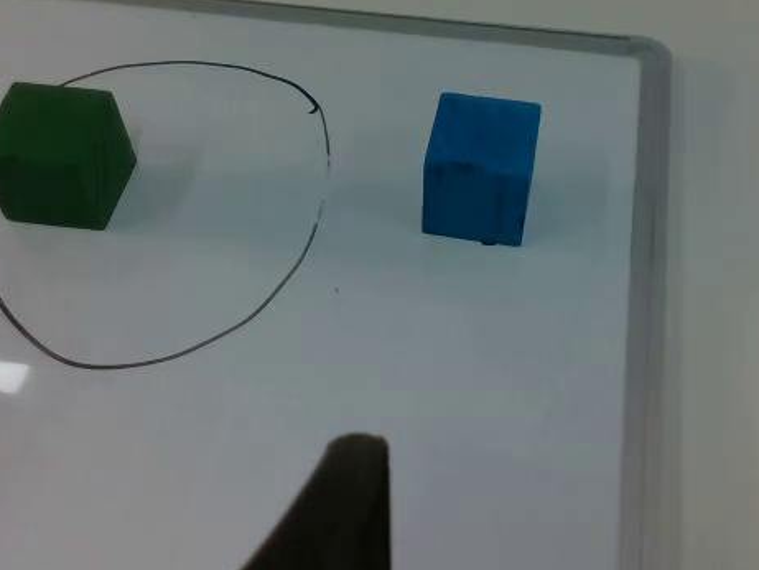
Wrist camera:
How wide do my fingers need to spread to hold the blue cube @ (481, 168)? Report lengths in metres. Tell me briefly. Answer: I'd say 0.050m.
